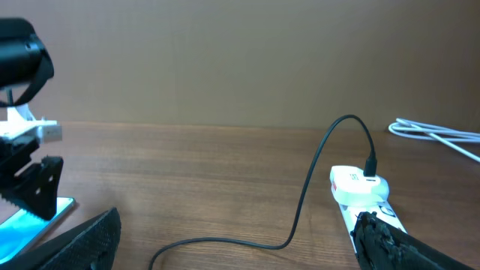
(1) You're looking through the wrist camera. How would you move to aim straight at the phone at x=24, y=228?
Solution: Slide 29.0cm left and 18.0cm down.
(2) how far ahead along the gripper direction is the phone at x=24, y=228
Solution: 17.1cm forward.
